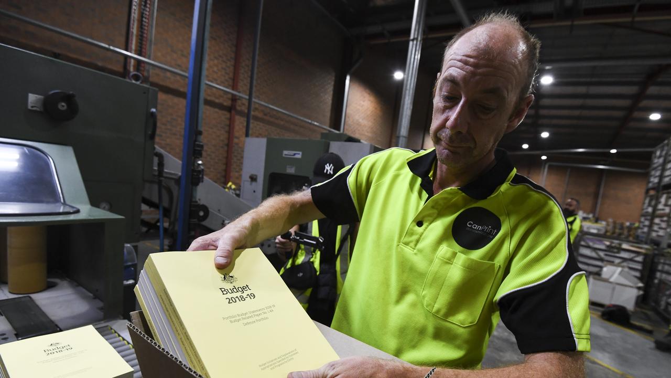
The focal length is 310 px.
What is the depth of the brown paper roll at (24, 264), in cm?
113.7
